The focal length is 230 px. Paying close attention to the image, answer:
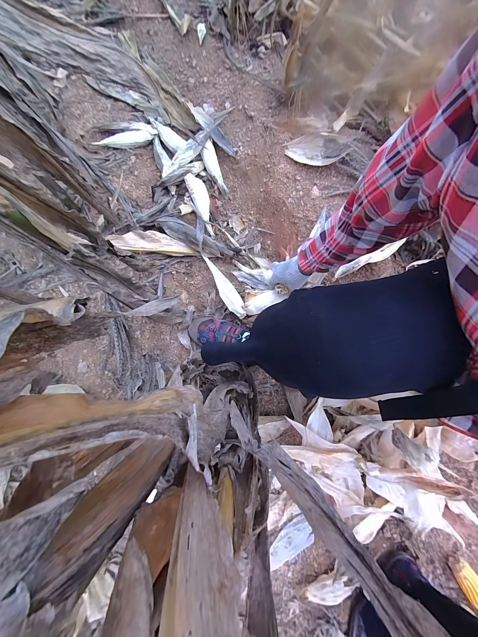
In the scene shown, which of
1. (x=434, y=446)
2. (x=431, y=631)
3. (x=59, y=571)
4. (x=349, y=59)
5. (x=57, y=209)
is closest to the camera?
(x=59, y=571)

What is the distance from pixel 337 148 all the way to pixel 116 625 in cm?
91.8

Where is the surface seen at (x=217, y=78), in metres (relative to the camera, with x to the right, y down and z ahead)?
(-0.072, -0.797, 0.771)

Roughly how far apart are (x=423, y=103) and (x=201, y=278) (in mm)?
575

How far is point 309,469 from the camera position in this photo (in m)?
0.565

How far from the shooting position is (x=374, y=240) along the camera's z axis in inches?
14.59

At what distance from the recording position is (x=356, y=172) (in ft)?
2.244

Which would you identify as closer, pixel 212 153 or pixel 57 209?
pixel 57 209

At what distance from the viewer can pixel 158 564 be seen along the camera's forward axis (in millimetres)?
135

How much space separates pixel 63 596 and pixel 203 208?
80.7 cm

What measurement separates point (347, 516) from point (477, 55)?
72.7 centimetres

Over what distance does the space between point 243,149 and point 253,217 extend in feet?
0.732

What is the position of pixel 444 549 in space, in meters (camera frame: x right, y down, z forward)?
(0.541, 0.609, 0.611)

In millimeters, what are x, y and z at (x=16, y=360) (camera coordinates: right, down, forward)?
(-583, 111, 608)

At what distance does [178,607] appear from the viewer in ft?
0.280

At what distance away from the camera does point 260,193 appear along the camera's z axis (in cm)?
74.7

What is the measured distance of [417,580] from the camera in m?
0.513

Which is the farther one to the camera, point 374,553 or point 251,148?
point 251,148

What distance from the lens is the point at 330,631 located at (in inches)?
20.36

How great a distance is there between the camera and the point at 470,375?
0.266 m

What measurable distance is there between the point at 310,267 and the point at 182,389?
1.361ft

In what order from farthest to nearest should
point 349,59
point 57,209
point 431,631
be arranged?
1. point 349,59
2. point 57,209
3. point 431,631

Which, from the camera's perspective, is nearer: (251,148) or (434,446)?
(434,446)
